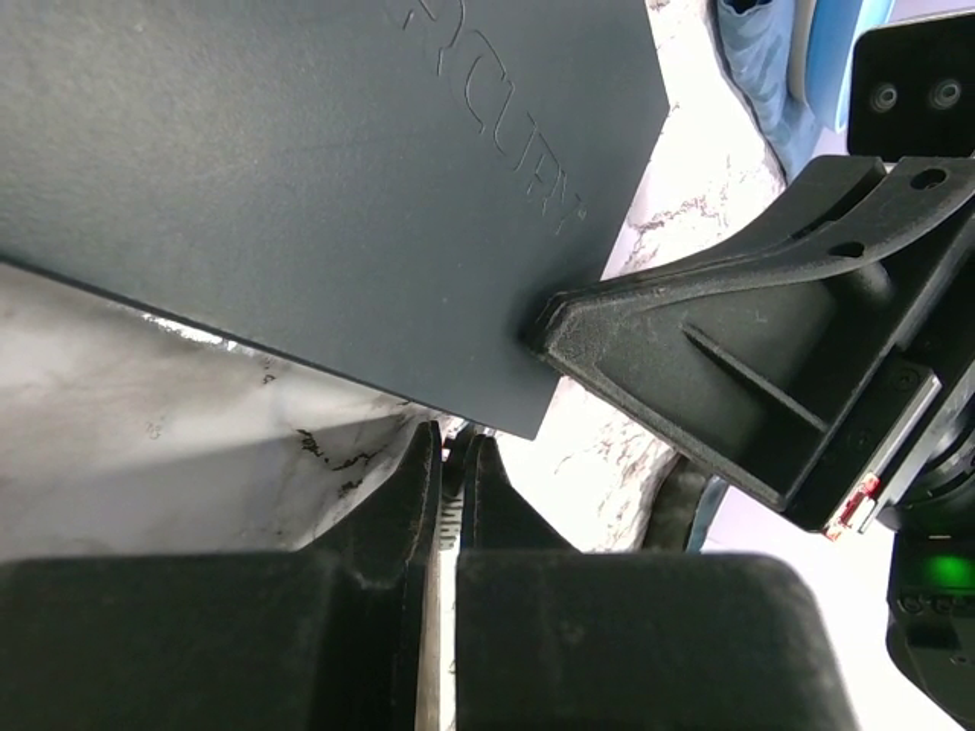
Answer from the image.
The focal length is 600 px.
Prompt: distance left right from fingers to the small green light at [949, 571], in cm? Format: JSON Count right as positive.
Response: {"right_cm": 17.4}

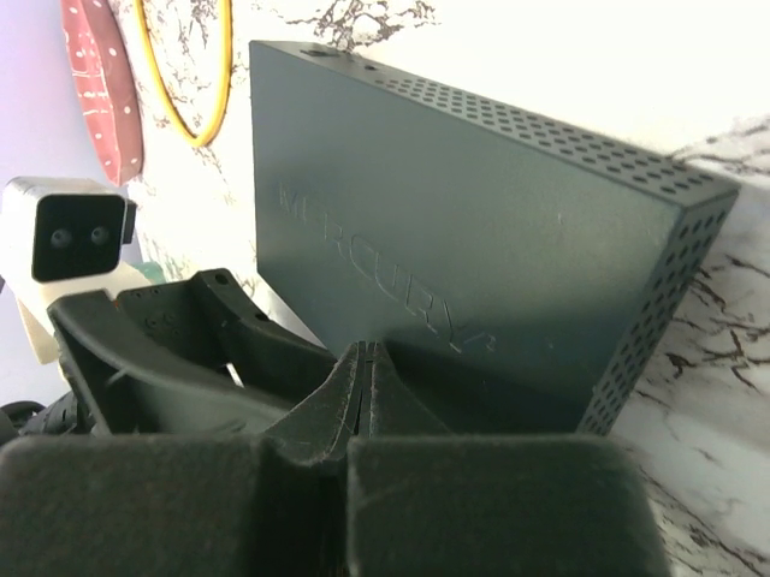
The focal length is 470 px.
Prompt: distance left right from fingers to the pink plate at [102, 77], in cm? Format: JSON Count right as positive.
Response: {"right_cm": -23.6}

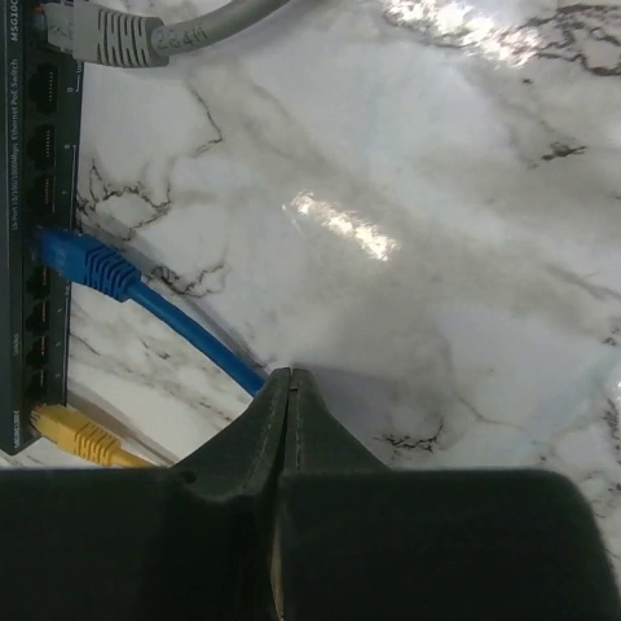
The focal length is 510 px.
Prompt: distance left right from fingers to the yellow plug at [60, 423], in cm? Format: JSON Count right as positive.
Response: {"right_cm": -8.8}

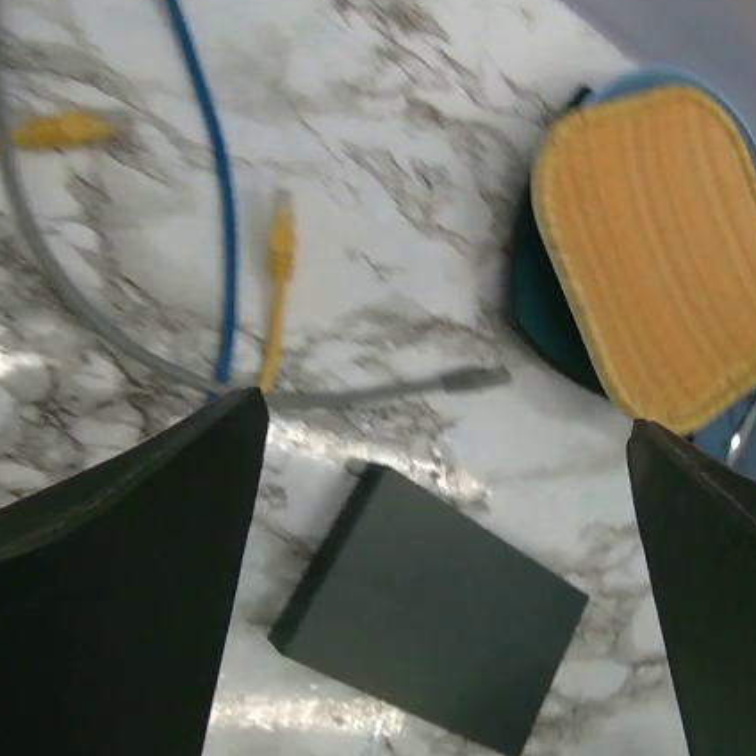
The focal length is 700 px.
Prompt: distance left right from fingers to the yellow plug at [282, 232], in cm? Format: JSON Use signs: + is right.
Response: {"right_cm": -8.3}

